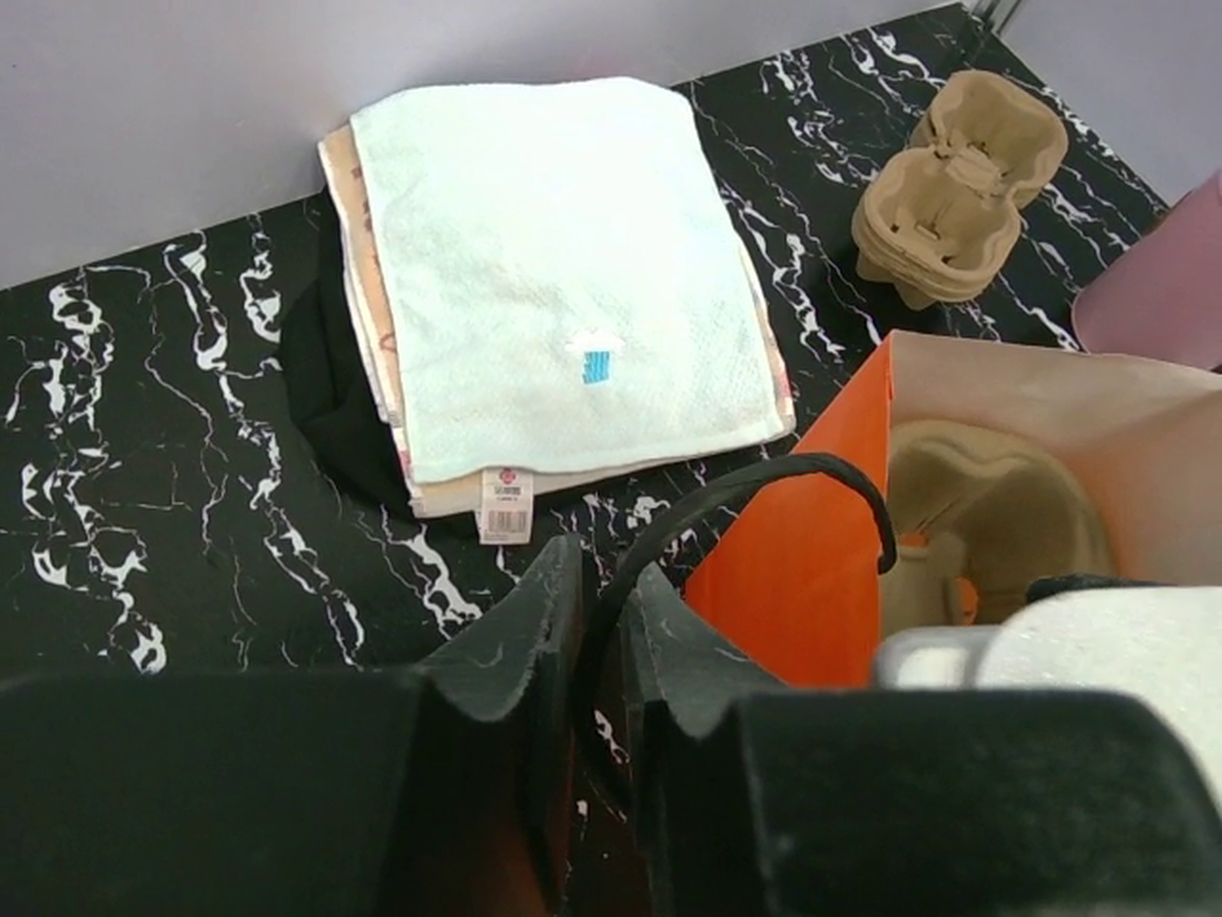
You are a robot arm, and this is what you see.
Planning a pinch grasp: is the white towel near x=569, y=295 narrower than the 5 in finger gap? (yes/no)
no
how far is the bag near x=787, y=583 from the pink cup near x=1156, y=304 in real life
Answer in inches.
18.2 in
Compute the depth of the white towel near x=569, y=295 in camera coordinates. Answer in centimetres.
47.4 cm
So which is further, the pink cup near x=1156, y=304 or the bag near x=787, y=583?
the pink cup
